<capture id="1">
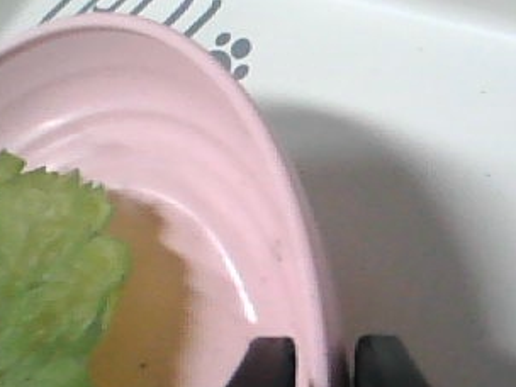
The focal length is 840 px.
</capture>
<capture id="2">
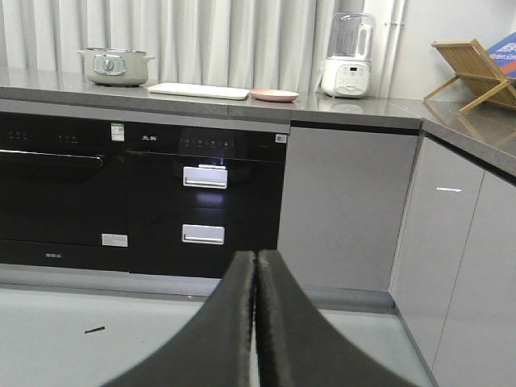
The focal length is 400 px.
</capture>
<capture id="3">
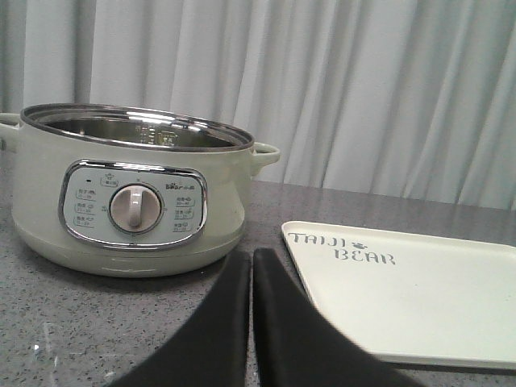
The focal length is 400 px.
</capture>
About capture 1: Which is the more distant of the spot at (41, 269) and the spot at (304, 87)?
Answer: spot at (304, 87)
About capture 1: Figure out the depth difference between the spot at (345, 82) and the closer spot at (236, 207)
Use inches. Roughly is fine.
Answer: 2
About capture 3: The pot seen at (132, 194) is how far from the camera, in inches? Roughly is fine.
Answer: 13
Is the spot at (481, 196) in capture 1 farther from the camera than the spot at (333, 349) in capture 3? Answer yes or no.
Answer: Yes
